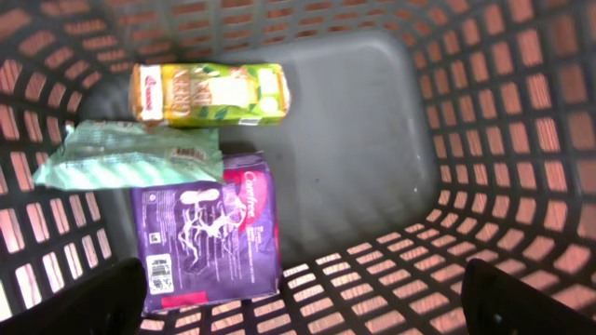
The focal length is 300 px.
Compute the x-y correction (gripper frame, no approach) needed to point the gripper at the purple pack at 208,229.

You'd move 75 mm left and 84 mm down.

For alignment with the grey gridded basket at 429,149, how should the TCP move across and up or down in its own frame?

Shift 156 mm right and 66 mm down.

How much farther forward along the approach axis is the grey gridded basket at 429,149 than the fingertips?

Around 264 mm forward.

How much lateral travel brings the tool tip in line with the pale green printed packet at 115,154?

Estimate: 139 mm left.

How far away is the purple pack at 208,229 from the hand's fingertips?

173 mm, roughly.

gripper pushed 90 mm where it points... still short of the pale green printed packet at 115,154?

Yes

